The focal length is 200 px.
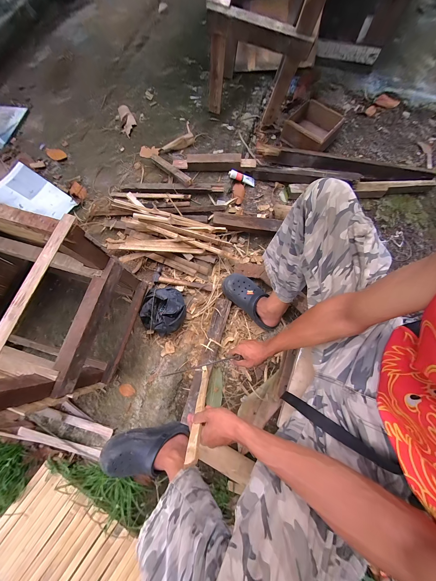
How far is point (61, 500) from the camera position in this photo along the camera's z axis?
63.8 centimetres

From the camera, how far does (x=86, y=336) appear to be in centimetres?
50.8

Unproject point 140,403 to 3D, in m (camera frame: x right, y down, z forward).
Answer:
(-0.276, 0.402, 0.706)

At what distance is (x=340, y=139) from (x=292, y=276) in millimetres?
1086

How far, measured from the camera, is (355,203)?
1.397ft

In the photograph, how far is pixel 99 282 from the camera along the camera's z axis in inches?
20.79

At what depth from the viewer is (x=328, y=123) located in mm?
1073

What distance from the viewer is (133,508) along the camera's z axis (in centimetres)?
63.3

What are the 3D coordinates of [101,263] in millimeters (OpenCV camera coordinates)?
(-307, -72, 525)

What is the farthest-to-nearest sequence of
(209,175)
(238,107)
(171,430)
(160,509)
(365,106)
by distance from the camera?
(365,106), (238,107), (209,175), (171,430), (160,509)

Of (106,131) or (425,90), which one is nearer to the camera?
(106,131)

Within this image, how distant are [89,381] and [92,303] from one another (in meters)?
0.27

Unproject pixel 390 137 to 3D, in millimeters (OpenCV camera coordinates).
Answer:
(995, -880, 1146)

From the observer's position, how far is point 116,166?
0.99 m

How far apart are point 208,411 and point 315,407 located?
222 millimetres

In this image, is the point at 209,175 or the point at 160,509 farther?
the point at 209,175

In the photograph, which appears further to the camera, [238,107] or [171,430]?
[238,107]

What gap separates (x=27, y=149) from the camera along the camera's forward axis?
1020mm

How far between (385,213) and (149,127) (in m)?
1.28

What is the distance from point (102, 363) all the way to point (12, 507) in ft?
1.65

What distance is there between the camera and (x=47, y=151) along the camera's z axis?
3.337 ft

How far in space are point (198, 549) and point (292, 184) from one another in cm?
120.9

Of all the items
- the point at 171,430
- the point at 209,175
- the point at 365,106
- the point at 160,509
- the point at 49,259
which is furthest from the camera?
the point at 365,106
